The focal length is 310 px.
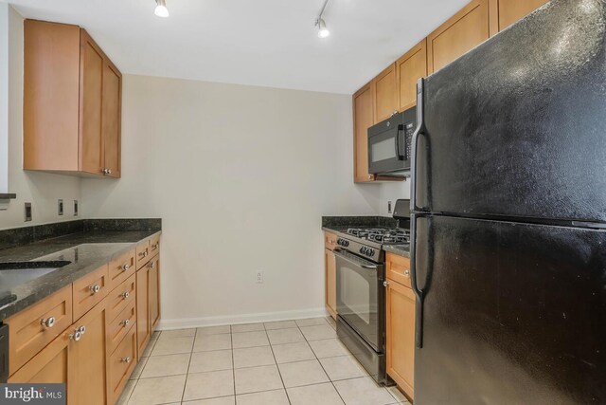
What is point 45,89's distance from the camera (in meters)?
1.90

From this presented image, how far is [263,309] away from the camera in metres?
3.03

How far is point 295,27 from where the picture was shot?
1.97m

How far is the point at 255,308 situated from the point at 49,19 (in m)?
2.65

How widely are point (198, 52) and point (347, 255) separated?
1909mm

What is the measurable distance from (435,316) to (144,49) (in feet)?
8.37

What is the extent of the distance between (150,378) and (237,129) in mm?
2119

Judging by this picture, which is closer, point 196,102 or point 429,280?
point 429,280

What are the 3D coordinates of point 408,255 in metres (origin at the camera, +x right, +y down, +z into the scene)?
(0.57, 0.28, 1.65)

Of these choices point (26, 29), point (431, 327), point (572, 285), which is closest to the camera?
point (572, 285)

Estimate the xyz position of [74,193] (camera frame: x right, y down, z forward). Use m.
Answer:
(-1.88, -0.07, 2.54)

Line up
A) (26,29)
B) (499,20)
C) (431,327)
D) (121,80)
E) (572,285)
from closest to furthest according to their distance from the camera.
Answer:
1. (572,285)
2. (431,327)
3. (499,20)
4. (26,29)
5. (121,80)

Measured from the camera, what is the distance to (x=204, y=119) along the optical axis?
9.50 ft

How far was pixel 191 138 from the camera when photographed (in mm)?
2867

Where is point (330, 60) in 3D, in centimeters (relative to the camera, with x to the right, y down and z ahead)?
(22, -113, 245)

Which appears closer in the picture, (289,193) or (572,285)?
(572,285)

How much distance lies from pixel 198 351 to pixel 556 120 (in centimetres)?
257

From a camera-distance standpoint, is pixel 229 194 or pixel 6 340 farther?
pixel 229 194

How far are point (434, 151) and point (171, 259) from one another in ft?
8.16

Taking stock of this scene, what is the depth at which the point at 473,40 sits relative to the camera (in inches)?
64.7

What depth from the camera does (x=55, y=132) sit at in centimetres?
191

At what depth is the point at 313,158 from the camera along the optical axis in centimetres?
316

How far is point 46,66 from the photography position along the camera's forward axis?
190 cm
